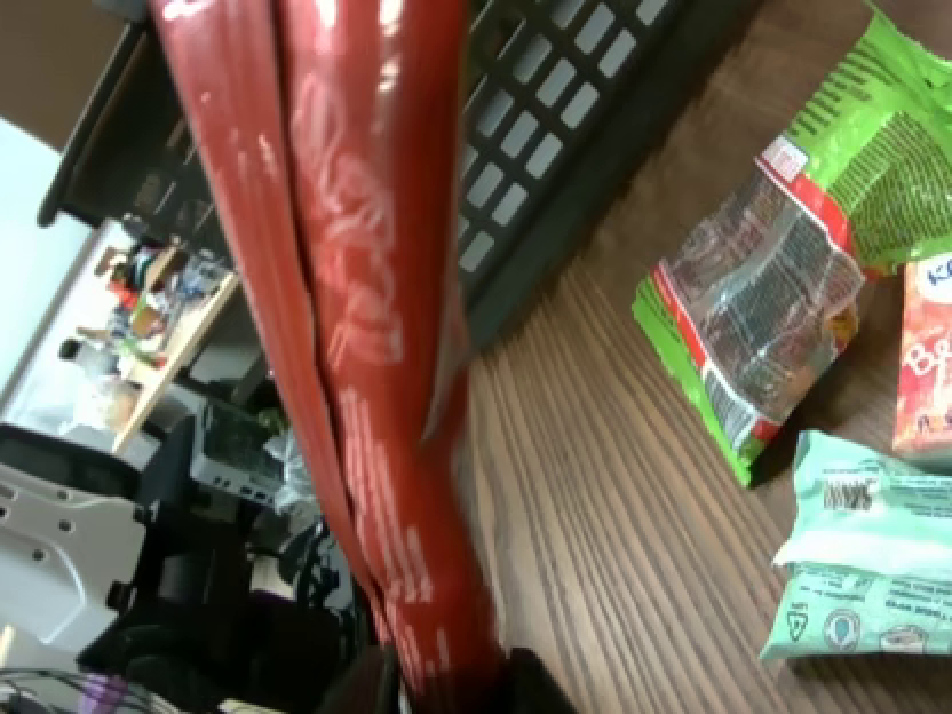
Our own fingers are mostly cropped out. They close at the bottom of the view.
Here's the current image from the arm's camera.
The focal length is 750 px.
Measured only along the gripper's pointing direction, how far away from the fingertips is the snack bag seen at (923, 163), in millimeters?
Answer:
189 millimeters
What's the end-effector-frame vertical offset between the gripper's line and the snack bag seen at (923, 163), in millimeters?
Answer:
44 millimeters up
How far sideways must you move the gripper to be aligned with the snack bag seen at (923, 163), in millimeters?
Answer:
158 millimeters right
